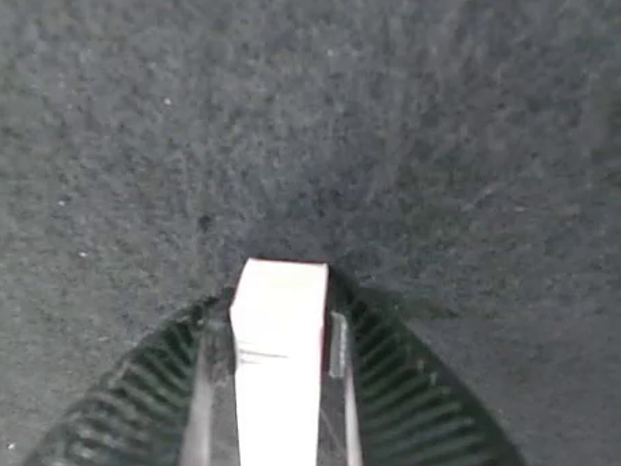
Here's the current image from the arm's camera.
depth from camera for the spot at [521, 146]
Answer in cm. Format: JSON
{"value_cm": 10.0}
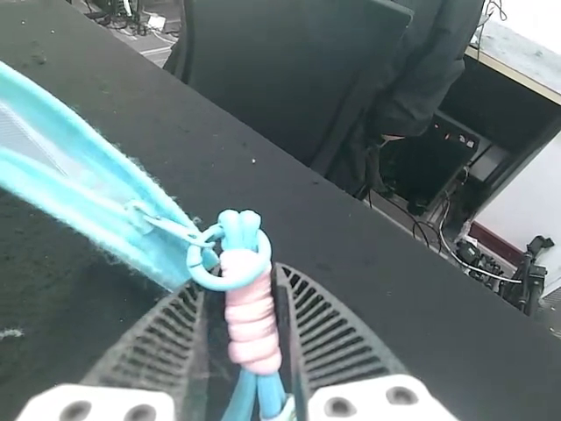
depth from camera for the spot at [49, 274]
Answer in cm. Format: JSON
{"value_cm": 31.3}
